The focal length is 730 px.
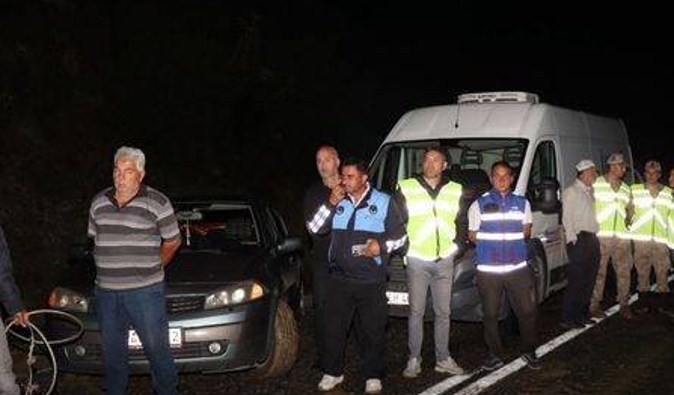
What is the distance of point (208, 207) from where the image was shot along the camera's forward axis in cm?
732

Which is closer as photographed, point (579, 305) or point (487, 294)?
point (487, 294)

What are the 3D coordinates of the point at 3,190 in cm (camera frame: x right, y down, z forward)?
(-518, -12, 1175)

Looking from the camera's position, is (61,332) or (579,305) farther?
(579,305)

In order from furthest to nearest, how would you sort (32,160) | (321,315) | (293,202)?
(293,202) > (32,160) > (321,315)

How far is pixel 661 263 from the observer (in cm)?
854

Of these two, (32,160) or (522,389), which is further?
(32,160)

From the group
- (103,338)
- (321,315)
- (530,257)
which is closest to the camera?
(103,338)

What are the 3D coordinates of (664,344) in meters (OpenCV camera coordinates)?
(3.34, 1.50, 7.29)

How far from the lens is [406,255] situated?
20.9 ft

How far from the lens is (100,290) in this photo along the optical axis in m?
5.33

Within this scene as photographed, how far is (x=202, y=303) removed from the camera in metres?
5.89

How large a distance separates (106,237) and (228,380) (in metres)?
1.86

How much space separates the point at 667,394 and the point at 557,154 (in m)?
3.60

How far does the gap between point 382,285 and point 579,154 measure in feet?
15.3

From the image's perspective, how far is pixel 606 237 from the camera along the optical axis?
860 cm

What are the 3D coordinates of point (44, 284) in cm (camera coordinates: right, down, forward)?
(-412, 122, 1069)

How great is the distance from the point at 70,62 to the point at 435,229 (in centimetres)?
1064

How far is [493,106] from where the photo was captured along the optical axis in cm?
881

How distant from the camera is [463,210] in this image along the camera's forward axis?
6711 mm

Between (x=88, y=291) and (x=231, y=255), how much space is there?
3.98 ft

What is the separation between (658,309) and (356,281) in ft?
15.8

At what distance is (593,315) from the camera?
8702 millimetres
